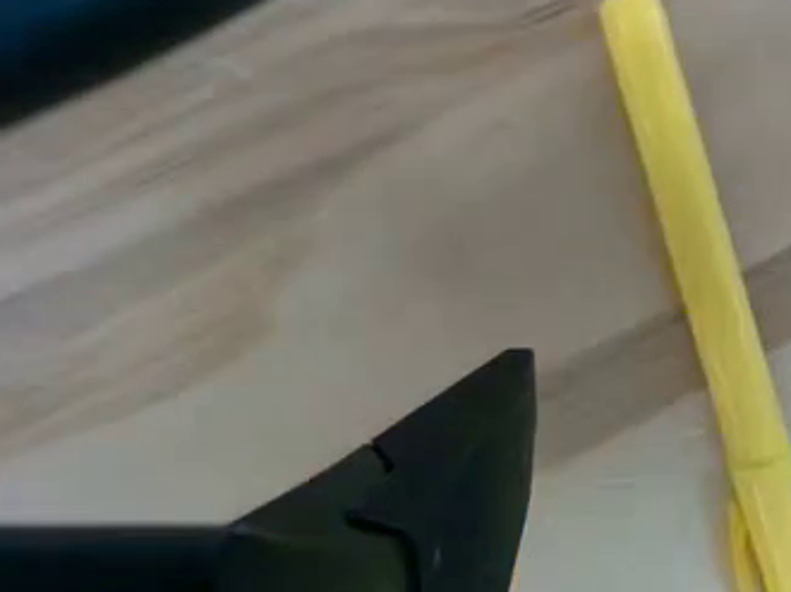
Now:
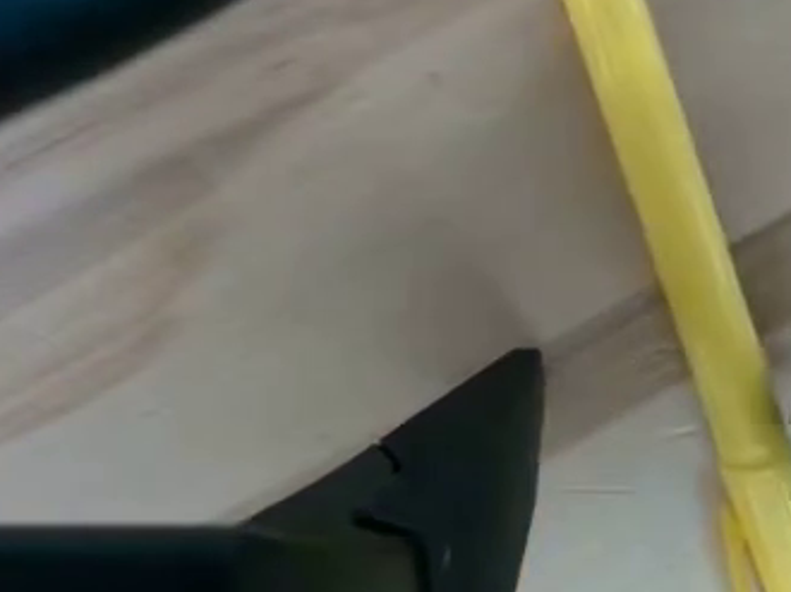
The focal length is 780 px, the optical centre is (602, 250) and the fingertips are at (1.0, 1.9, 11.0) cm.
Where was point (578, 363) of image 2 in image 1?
[602, 373]
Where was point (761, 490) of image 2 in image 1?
[764, 488]
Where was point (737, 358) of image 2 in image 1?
[746, 366]
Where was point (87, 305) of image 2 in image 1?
[195, 304]
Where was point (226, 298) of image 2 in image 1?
[311, 307]
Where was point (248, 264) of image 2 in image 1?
[333, 276]
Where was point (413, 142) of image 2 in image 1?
[478, 178]
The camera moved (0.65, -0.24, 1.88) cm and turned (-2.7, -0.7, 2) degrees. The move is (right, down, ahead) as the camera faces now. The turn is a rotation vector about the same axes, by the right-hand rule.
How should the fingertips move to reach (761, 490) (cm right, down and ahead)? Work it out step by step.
Match in image 1: (764, 488)
Lens distortion: small
Corrected for the turn = (764, 488) rotated by (2.7, 0.7, -2) degrees = (779, 443)
Parallax in y = 443 - 490 = -47 px
Pixels from centre = 443 - 250 = 193 px
Depth = (focal length * move down - pixels from centre * move ahead) / parallax = (780 * (-0.24) - 193 * 1.88) / (-47) = (-187.2 - 362.84) / (-47) = -550.04 / (-47) = 11.7 cm
Right of the camera = (x - centre x) * depth / focal length = (761 - 602) * 11.7 / 780 = 2.4 cm
Down from the camera = (y - centre y) * depth / focal length = (490 - 250) * 11.7 / 780 = 3.6 cm
From the fingertips = (right, down, depth) - fingertips = (2.4, 3.6, 11.7) - (1.0, 1.9, 11.0) = (1.4, 1.7, 0.7) cm
Between the fingers? no
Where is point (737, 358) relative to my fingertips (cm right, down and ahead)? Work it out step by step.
Match in image 1: (746, 366)
Lens distortion: small
Corrected for the turn = (746, 366) rotated by (2.7, 0.7, -2) degrees = (758, 324)
Parallax in y = 324 - 358 = -34 px
Pixels from centre = 324 - 250 = 74 px
Depth = (focal length * move down - pixels from centre * move ahead) / parallax = (780 * (-0.24) - 74 * 1.88) / (-34) = (-187.2 - 139.12) / (-34) = -326.32 / (-34) = 9.6 cm
Right of the camera = (x - centre x) * depth / focal length = (737 - 602) * 9.6 / 780 = 1.7 cm
Down from the camera = (y - centre y) * depth / focal length = (358 - 250) * 9.6 / 780 = 1.3 cm
From the fingertips = (right, down, depth) - fingertips = (1.7, 1.3, 9.6) - (1.0, 1.9, 11.0) = (0.7, -0.6, -1.4) cm
Between the fingers? maybe
